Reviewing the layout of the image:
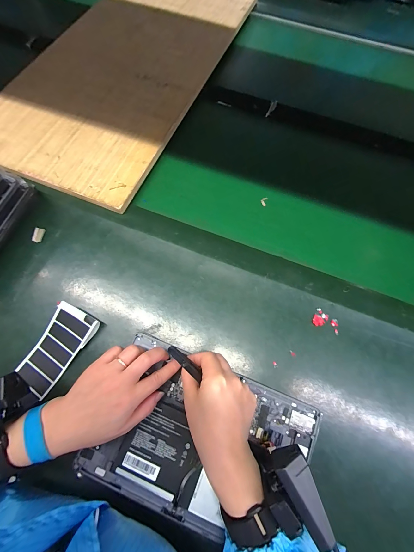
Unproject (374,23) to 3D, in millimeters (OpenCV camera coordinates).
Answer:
(448, -677, 641)

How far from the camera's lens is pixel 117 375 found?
268mm

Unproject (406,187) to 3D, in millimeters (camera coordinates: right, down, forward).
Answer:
(433, -191, 517)

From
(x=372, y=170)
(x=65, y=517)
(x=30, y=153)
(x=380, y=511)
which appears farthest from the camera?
(x=372, y=170)

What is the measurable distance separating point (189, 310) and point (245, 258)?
118 mm

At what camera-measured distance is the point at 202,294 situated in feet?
1.170

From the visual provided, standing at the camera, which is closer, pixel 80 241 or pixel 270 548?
pixel 270 548

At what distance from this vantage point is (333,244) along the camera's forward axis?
0.392m

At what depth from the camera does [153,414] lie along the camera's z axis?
29.4cm

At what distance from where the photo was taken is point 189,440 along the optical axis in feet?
0.943

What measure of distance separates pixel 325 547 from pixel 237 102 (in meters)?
0.661

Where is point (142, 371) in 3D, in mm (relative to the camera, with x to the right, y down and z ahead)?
(-74, 110, 275)

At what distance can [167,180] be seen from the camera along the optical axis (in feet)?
1.405

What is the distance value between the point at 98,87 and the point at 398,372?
0.707 m

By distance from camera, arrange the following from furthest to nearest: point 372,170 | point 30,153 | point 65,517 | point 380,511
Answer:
point 372,170, point 30,153, point 380,511, point 65,517

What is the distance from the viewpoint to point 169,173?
435 millimetres

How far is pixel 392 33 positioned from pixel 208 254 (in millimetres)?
850

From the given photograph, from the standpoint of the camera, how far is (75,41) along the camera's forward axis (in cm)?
52.2

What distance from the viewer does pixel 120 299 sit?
13.97 inches

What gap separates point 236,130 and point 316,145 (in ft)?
0.567

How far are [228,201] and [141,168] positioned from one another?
157 mm

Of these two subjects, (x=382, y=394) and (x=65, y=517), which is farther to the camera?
(x=382, y=394)

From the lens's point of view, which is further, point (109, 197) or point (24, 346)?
point (109, 197)
